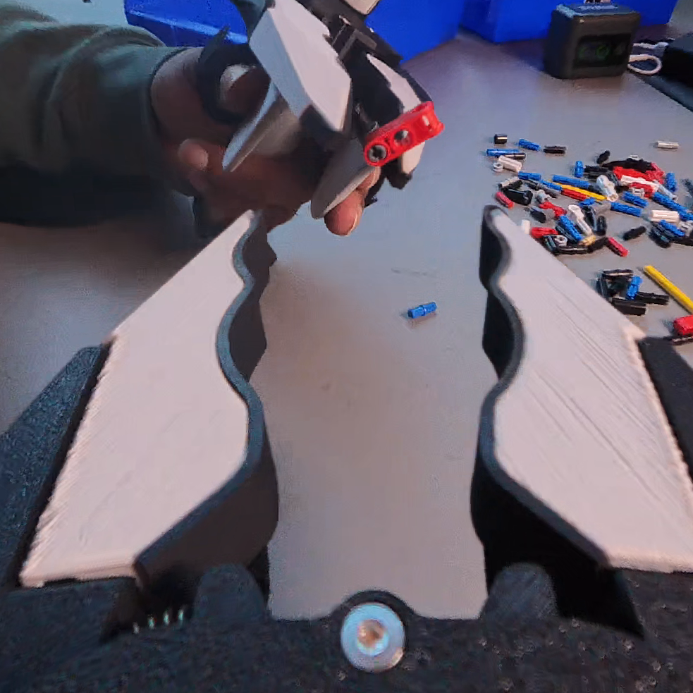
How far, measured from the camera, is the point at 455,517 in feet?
0.695

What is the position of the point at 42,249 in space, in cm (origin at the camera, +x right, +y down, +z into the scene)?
(-16.7, -5.8, 32.3)

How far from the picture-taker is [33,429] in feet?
0.268

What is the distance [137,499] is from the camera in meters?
0.073

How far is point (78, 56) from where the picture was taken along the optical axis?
29.1 centimetres

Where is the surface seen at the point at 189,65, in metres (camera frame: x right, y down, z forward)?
(-0.070, -0.129, 0.246)

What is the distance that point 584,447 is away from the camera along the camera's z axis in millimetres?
75

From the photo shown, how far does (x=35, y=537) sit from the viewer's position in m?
0.070

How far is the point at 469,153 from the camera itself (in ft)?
1.329

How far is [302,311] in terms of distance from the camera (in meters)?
0.288

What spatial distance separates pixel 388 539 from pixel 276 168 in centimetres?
15.6

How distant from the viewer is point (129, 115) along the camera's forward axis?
0.286 meters

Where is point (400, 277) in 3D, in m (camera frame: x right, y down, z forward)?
(0.031, -0.041, 0.306)
